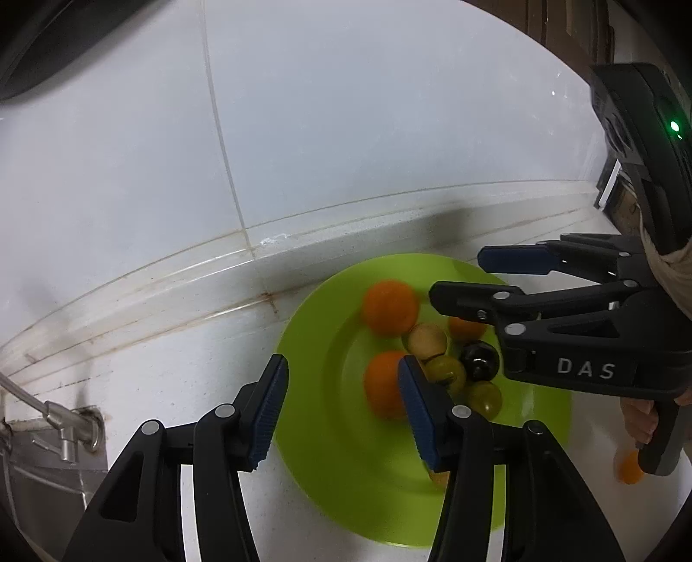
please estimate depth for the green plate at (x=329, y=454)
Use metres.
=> around 0.130m
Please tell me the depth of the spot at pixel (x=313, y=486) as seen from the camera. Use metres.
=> around 0.113m
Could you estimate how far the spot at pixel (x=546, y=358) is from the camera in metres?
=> around 0.064m
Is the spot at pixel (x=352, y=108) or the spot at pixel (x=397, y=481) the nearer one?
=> the spot at pixel (x=397, y=481)
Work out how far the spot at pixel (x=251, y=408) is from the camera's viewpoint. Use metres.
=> around 0.080m
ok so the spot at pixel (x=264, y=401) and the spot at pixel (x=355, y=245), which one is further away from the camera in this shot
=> the spot at pixel (x=355, y=245)
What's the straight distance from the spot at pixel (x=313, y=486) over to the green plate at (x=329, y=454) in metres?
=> around 0.022m
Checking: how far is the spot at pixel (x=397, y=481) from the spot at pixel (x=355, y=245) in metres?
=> around 0.179m
